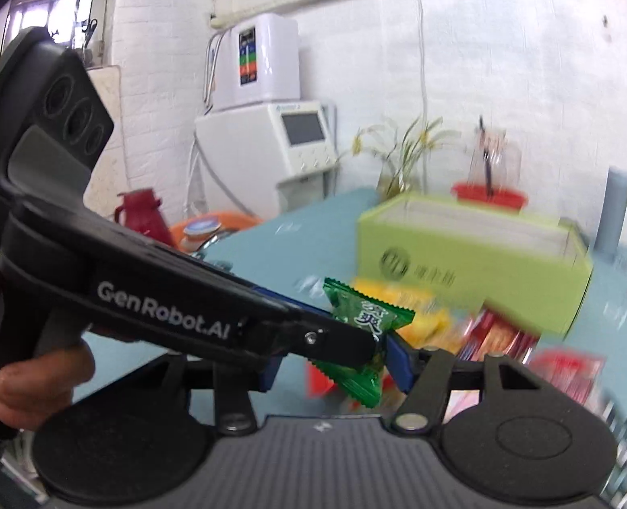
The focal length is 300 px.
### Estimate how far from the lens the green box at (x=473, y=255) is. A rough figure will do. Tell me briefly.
It's about 28 centimeters away.

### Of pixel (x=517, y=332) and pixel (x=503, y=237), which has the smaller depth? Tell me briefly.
Pixel (x=517, y=332) is nearer the lens.

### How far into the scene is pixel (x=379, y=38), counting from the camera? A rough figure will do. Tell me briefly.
About 69 centimeters from the camera.

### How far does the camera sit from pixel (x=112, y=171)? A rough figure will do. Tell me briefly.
About 84 centimeters from the camera.

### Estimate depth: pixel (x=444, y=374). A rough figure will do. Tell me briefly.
7 centimeters from the camera.

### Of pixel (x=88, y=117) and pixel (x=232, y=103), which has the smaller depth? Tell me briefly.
It looks like pixel (x=88, y=117) is nearer.

